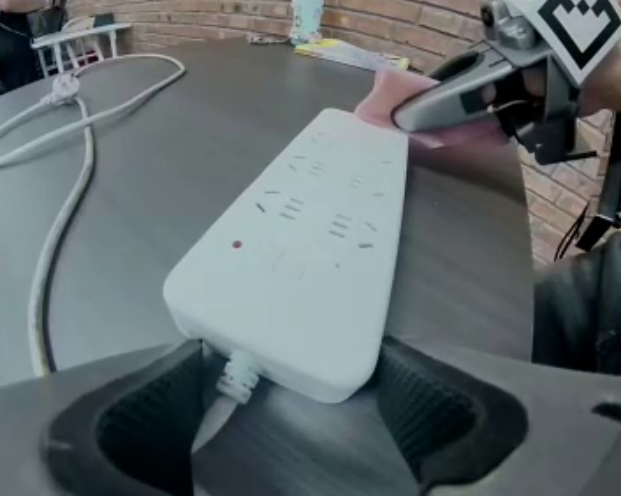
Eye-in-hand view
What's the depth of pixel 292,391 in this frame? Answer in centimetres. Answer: 10.4cm.
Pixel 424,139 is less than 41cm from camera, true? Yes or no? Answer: Yes.
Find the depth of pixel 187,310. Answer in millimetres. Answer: 106mm.
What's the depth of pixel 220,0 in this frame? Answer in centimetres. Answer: 76.1cm.
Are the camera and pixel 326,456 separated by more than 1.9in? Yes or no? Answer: Yes.
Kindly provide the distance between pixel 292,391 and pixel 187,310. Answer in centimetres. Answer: 5.5cm.
